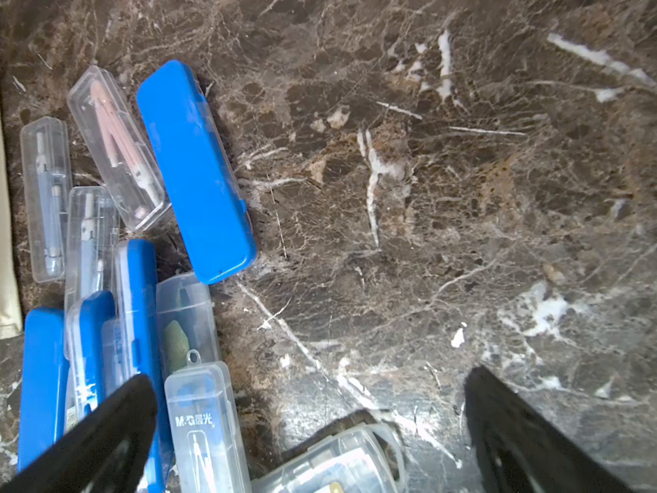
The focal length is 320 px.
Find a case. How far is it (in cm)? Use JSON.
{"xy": [121, 154], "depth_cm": 26.5}
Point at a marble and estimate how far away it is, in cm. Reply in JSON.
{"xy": [472, 88], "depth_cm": 18.7}
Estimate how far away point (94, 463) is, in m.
0.071
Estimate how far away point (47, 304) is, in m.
0.305
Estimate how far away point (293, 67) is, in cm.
22.6
